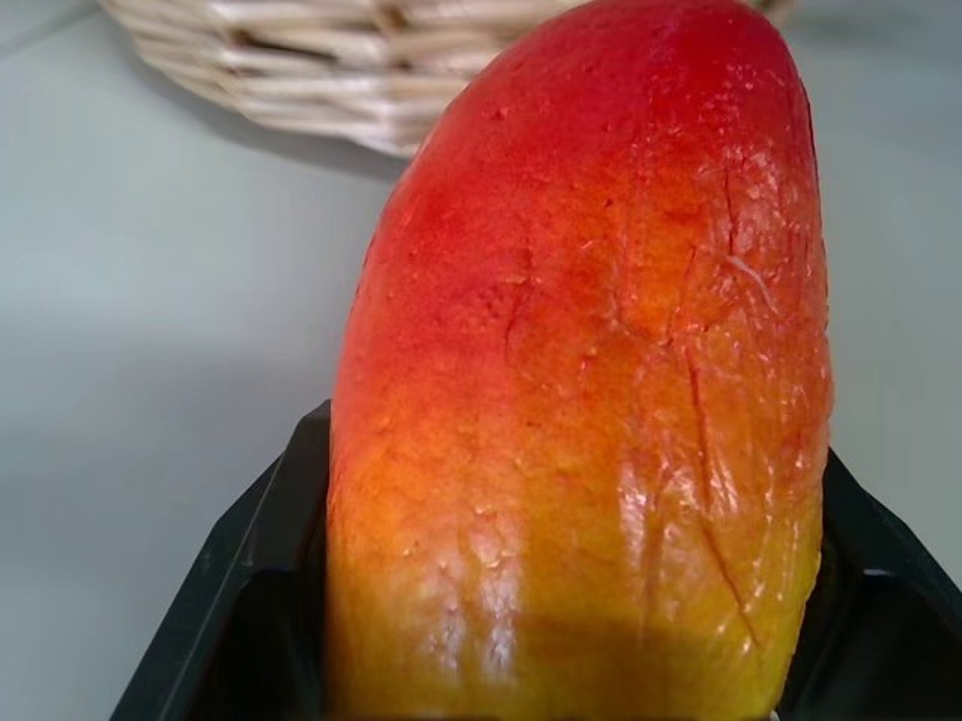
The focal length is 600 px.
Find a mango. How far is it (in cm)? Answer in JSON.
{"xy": [586, 377], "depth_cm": 5.4}
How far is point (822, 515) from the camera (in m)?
0.065
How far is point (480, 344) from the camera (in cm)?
5.7
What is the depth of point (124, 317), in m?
0.109
